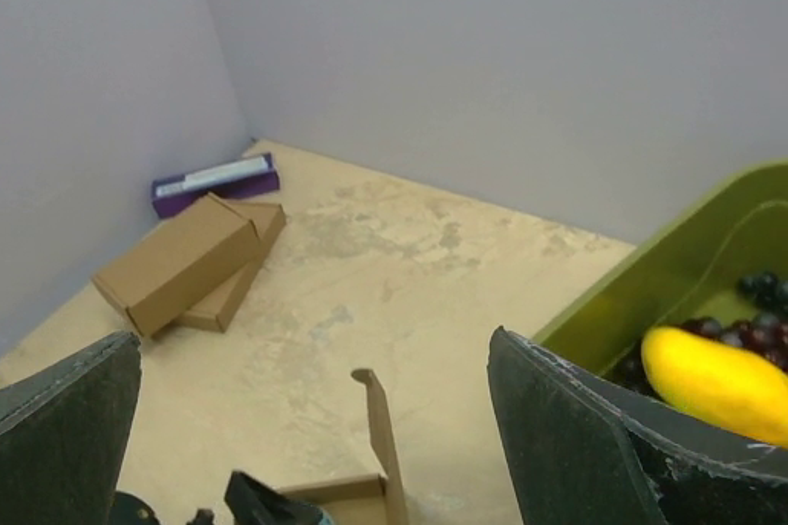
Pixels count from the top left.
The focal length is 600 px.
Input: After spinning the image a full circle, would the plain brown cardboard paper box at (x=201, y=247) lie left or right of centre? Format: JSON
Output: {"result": "left"}
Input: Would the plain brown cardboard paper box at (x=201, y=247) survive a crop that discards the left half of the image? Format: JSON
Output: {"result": "no"}
